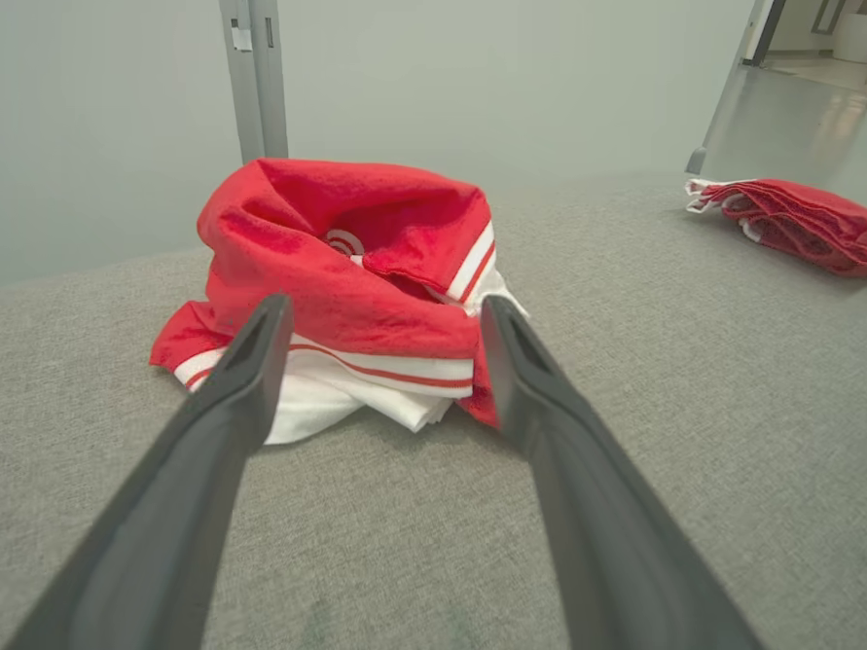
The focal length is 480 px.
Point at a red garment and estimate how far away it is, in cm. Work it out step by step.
Location: (798, 218)
Endpoints: (810, 261), (836, 194)
Size in the image = sqrt((836 - 810)^2 + (261 - 194)^2) = 72 px
Physical size ≈ 5.2 cm
Depth = focal length * physical size / size in the image = 480 * 5.2 / 72 = 34.7 cm
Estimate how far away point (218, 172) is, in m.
0.65
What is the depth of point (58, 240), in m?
0.61
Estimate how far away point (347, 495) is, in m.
0.20
